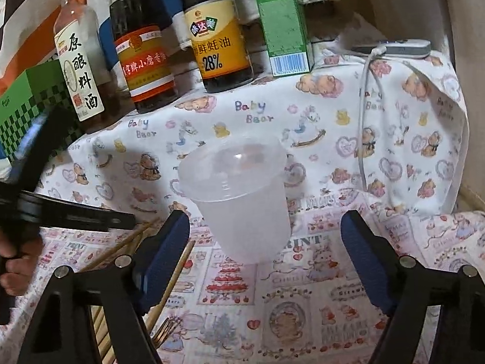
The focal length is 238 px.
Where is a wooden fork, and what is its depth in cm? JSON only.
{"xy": [165, 329], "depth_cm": 15.1}
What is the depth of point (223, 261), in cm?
22.5
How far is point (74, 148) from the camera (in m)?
0.256
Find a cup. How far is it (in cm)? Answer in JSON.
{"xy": [242, 197], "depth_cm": 17.2}
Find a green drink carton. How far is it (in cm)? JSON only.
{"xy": [285, 28], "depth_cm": 22.0}
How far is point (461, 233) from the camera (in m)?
0.170
